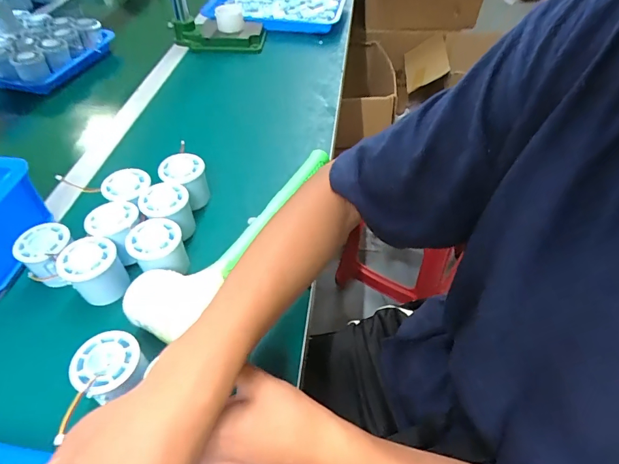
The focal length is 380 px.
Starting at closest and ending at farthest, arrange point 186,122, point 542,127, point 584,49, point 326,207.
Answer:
point 584,49
point 542,127
point 326,207
point 186,122

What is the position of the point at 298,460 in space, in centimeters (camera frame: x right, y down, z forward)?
(-0.9, 16.8, 27.7)

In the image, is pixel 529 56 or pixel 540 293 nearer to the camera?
pixel 529 56

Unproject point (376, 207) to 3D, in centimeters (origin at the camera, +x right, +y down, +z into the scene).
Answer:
(5.7, -2.1, 32.9)

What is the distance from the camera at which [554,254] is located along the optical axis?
254 millimetres

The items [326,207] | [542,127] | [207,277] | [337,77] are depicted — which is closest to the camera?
[542,127]

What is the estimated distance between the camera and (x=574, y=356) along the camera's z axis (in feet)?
0.869

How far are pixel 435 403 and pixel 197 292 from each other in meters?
0.295

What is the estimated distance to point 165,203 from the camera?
450 mm

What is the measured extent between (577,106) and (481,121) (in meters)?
0.056

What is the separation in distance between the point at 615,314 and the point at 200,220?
1.493ft

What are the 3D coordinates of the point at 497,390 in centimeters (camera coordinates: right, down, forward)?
(16.3, 13.8, 32.9)

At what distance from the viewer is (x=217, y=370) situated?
0.824 ft

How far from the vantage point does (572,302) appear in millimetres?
257

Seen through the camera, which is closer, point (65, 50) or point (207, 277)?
point (207, 277)

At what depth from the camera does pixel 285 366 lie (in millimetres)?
374

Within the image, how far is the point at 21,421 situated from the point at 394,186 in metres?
0.392

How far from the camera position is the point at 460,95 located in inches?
10.87

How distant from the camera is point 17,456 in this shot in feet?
0.982

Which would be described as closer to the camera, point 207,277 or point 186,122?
point 207,277

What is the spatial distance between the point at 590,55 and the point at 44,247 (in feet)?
1.643

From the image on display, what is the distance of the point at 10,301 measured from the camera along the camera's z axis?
437mm

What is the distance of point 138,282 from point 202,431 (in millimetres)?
194
